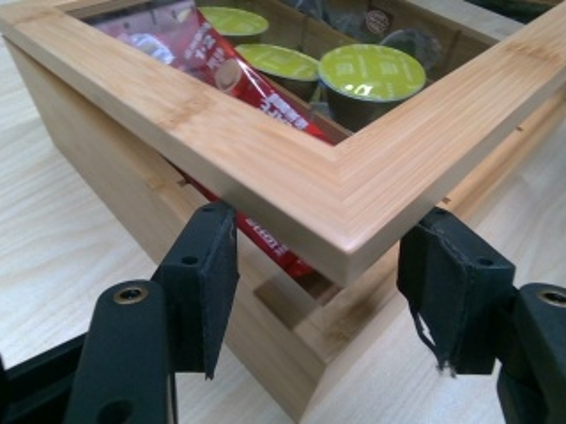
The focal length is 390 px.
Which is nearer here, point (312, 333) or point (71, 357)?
point (71, 357)

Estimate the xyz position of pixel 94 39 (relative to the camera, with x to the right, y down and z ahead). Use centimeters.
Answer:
(-7.5, -6.9, 15.3)

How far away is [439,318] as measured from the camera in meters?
0.078

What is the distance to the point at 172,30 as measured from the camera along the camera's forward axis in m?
0.203

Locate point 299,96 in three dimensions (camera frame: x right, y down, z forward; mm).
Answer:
(9, -59, 197)

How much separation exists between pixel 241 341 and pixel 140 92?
0.101 meters

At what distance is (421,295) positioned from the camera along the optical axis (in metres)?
0.085

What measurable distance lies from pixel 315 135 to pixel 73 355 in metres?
0.132

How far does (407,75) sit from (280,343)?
5.61 inches

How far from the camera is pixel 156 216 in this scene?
0.503 feet

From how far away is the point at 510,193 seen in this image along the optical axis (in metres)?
0.256

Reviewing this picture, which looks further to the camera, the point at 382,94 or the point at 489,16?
the point at 489,16

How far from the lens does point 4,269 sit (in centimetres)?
19.5

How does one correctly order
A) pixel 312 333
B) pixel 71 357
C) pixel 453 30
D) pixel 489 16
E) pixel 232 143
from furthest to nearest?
pixel 489 16 > pixel 453 30 > pixel 312 333 > pixel 232 143 > pixel 71 357

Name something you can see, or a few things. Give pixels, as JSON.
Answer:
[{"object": "red sachet", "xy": [267, 241]}]

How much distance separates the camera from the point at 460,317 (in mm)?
70

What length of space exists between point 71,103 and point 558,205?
29.1 cm

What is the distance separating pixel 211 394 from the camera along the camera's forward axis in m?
0.164
